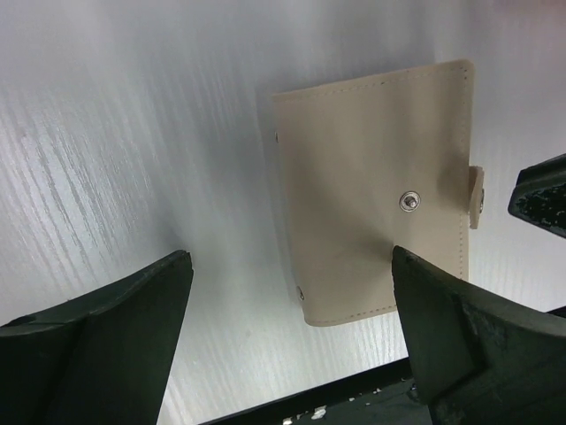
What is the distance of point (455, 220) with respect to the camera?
0.15 m

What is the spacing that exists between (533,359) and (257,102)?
118mm

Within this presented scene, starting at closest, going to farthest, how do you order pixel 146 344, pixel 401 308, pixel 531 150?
pixel 146 344, pixel 401 308, pixel 531 150

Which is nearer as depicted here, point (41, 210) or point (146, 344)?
point (146, 344)

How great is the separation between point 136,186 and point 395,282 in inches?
4.39

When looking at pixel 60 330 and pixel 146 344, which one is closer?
pixel 60 330

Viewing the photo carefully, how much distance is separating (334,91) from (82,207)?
108 mm

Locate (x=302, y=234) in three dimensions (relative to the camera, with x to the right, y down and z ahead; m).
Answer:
(0.006, 0.009, 0.149)

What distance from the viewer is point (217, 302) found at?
16.2 centimetres

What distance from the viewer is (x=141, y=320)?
100mm

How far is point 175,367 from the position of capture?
168 millimetres

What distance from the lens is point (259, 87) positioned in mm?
136

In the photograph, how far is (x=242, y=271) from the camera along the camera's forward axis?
0.524 ft

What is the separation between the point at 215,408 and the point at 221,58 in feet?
0.56

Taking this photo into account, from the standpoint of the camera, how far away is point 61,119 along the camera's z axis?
0.409 ft

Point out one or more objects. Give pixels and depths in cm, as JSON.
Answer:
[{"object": "card holder", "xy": [370, 186], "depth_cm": 14.2}, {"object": "black base rail", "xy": [354, 398], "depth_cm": 19.9}]

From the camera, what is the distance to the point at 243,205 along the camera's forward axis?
150 mm

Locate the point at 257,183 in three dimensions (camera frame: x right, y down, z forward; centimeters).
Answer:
(-1.3, -1.3, 14.8)
